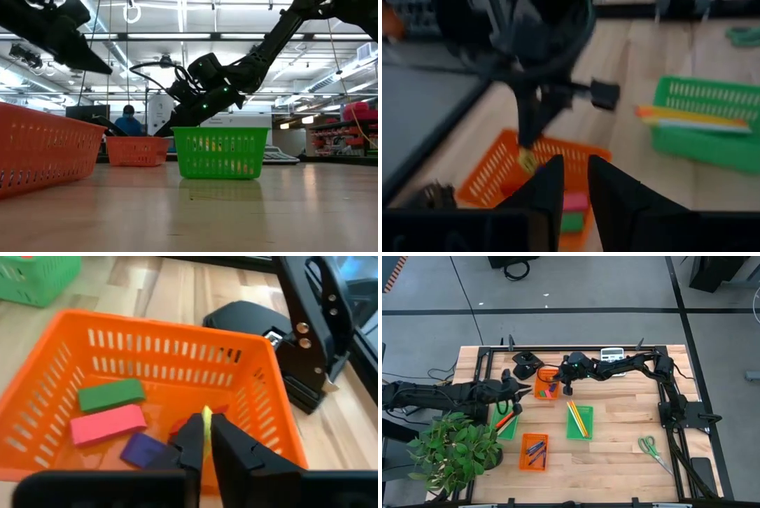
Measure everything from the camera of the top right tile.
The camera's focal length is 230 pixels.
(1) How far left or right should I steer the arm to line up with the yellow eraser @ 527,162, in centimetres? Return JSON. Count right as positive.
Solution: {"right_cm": -5}
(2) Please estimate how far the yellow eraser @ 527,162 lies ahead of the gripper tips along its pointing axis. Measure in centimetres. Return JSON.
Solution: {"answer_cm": 18}
